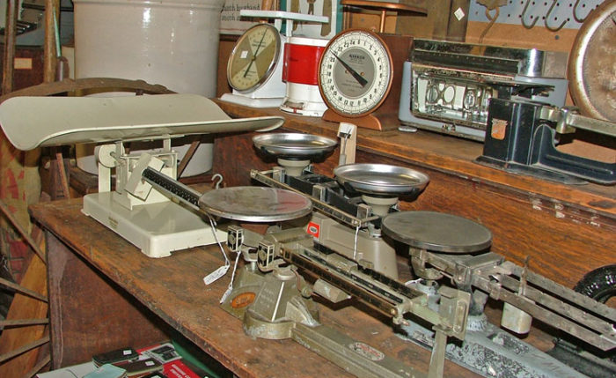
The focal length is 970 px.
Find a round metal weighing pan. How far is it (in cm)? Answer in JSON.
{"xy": [381, 179], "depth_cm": 157.0}
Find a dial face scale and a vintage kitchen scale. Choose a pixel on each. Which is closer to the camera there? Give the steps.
Dial face scale: at (355, 73), depth ≈ 174.2 cm
Vintage kitchen scale: at (263, 59), depth ≈ 200.4 cm
Depths: 174.2 < 200.4
Answer: dial face scale
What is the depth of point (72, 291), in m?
1.904
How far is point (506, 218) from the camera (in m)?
1.503
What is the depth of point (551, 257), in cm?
145.9
